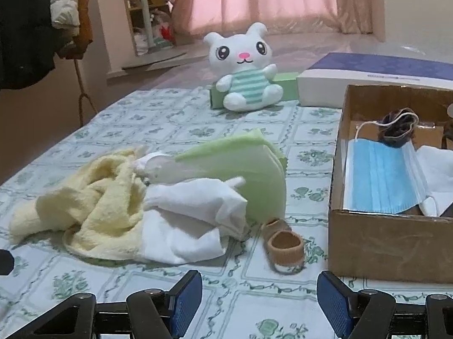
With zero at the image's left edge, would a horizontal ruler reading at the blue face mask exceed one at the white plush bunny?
yes
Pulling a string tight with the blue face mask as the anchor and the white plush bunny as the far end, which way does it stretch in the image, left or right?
left
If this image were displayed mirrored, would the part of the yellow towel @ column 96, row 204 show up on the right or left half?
right
